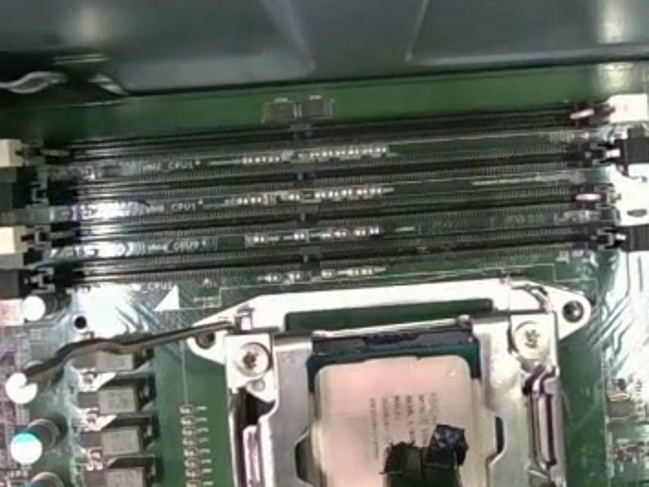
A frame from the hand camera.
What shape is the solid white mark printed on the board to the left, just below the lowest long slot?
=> A triangle
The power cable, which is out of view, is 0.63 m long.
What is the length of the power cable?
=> 0.63 m
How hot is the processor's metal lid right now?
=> Can't tell from the photo
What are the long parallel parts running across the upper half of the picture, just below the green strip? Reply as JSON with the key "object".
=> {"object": "memory slots"}
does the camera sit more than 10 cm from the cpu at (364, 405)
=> Yes.
